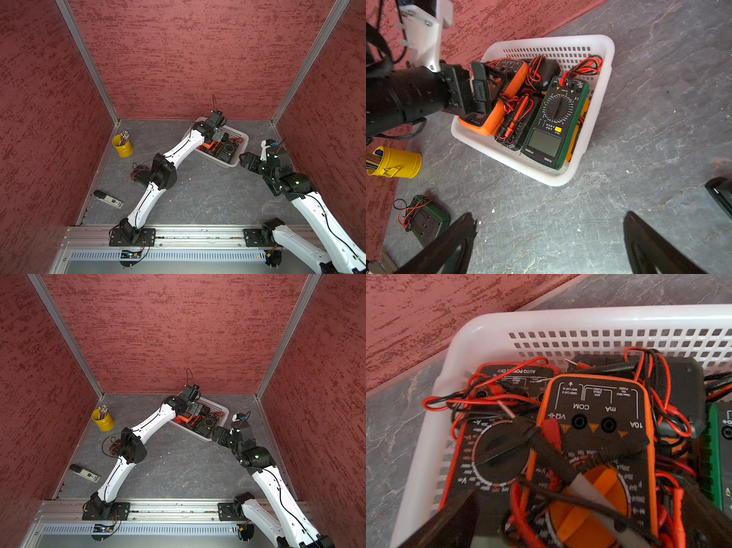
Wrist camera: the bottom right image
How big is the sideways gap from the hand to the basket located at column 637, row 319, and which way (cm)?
My estimate is 5.1 cm to the right.
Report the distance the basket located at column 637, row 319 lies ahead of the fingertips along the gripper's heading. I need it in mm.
121 mm along the approach axis.
